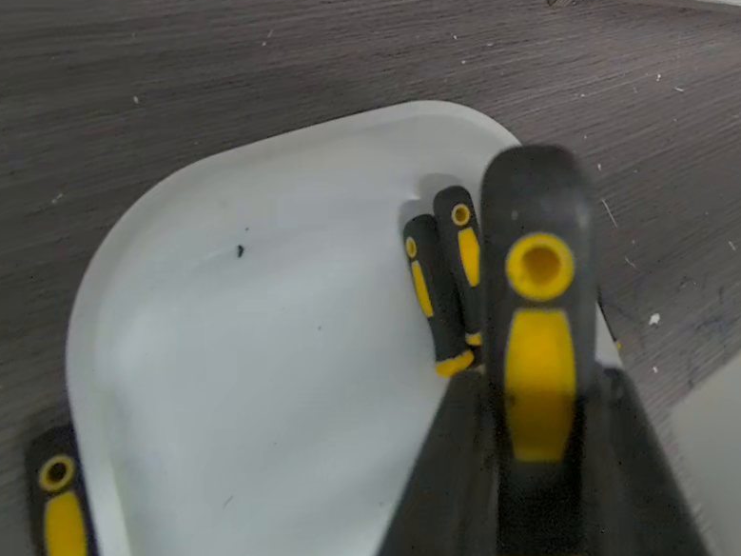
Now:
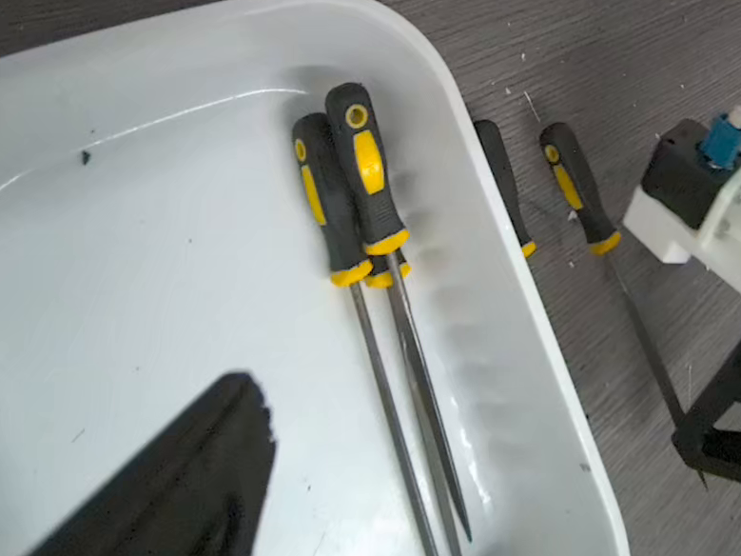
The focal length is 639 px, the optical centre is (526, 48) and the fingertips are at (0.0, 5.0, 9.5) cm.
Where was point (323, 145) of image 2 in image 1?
[431, 242]
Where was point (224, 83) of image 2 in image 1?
[351, 186]
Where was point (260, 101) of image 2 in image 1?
[378, 204]
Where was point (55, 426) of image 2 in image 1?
[208, 492]
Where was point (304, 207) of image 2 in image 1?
[414, 300]
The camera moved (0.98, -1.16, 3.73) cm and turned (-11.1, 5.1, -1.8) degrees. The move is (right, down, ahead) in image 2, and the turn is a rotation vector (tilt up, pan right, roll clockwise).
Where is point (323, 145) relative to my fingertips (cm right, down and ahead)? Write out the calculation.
Match in image 1: (431, 242)
Lens distortion: small
With the camera's turn undone = (431, 242) rotated by (11.1, -5.1, 1.8) degrees = (373, 111)
Disparity in x = 373 - 323 = 50 px
Pixels from centre = 373 - 526 = -153 px
Depth = (focal length * move right - pixels from centre * move ahead) / disparity = (639 * 0.98 - (-153) * 3.73) / 50 = (626.22 - (-570.69)) / 50 = 1196.91 / 50 = 23.9 cm
Right of the camera ~ -7.6 cm
Down from the camera ~ 3.4 cm
Offset = (right, down, depth) - fingertips = (-7.6, 3.4, 23.9) - (0.0, 5.0, 9.5) = (-7.6, -1.6, 14.4) cm
Between the fingers? no
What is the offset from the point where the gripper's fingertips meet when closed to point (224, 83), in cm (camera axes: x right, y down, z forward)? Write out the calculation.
Match in image 1: (351, 186)
Lens distortion: small
With the camera's turn undone = (351, 186) rotated by (11.1, -5.1, 1.8) degrees = (290, 56)
Disparity in x = 290 - 224 = 66 px
Pixels from centre = 290 - 526 = -236 px
Depth = (focal length * move right - pixels from centre * move ahead) / disparity = (639 * 0.98 - (-236) * 3.73) / 66 = (626.22 - (-880.28)) / 66 = 1506.5 / 66 = 22.8 cm
Right of the camera = (x - centre x) * depth / focal length = (224 - 526) * 22.8 / 639 = -10.8 cm
Down from the camera = (y - centre y) * depth / focal length = (83 - 48) * 22.8 / 639 = 1.2 cm
Offset = (right, down, depth) - fingertips = (-10.8, 1.2, 22.8) - (0.0, 5.0, 9.5) = (-10.8, -3.8, 13.3) cm
Between the fingers? no
